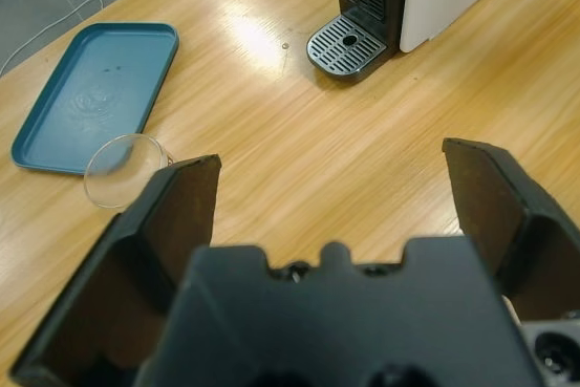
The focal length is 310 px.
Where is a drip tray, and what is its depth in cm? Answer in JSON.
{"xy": [340, 48], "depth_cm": 38.3}
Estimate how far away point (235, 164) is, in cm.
36.1
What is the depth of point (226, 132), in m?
0.379
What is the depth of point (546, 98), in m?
0.354
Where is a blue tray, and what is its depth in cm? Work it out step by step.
Pixel: (98, 95)
Endpoints: (58, 171), (139, 23)
Size in pixels = √((139 - 58)² + (171 - 23)²) = 169 px
True size ≈ 23.8 cm
Depth = focal length × true size / size in pixels = 310 × 23.8 / 169 = 43.7 cm
